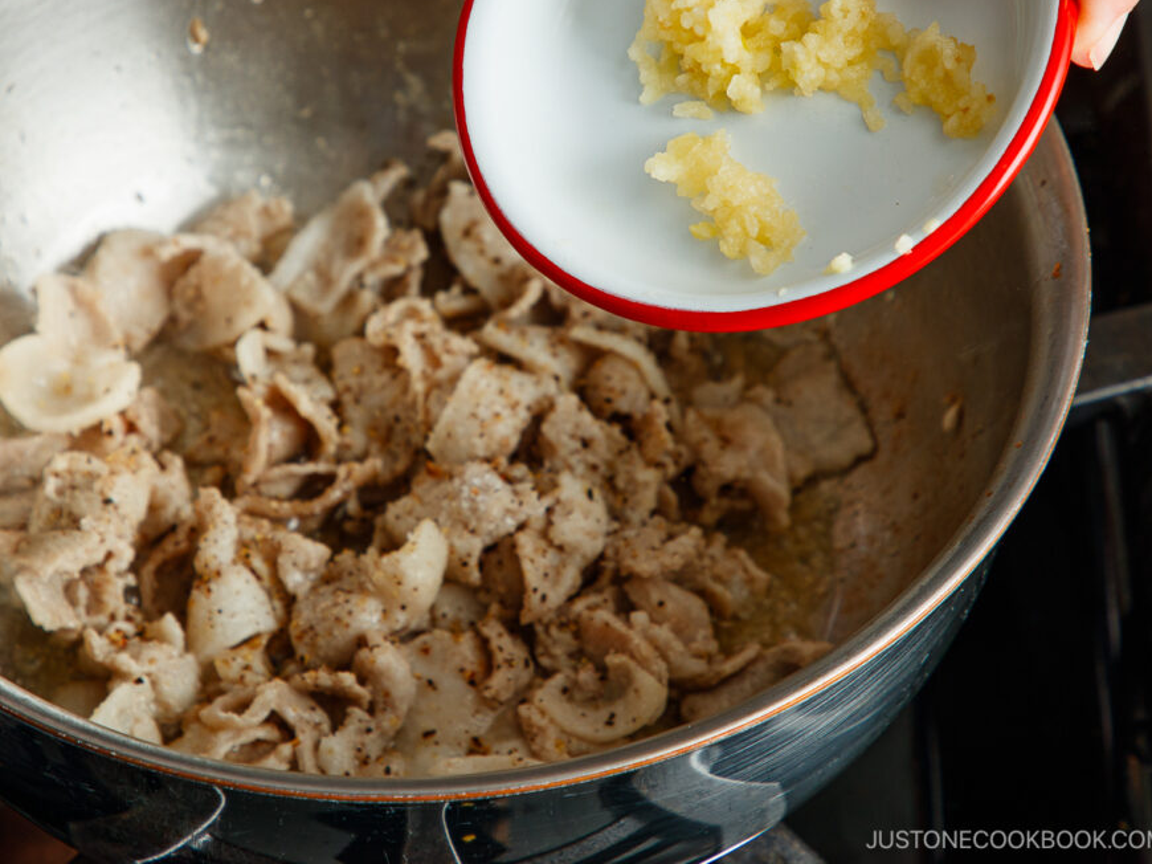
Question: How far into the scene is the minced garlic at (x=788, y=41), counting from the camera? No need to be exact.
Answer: 28cm

